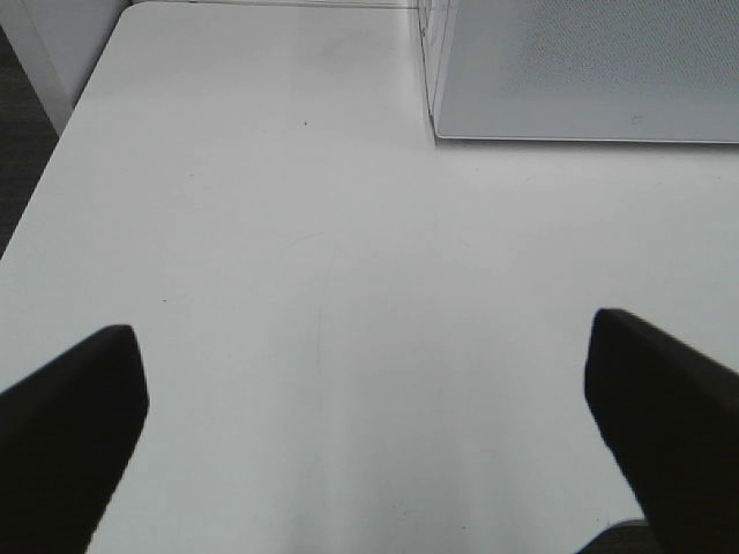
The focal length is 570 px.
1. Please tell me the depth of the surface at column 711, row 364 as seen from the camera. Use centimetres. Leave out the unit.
9.5
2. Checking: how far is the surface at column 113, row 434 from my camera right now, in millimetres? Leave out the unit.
108
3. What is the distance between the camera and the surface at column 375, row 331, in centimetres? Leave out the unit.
41.4
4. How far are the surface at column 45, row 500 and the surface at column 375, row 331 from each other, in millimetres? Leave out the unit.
332
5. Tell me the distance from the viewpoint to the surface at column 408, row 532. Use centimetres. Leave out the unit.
33.1
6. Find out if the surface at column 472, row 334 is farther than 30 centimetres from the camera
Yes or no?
Yes
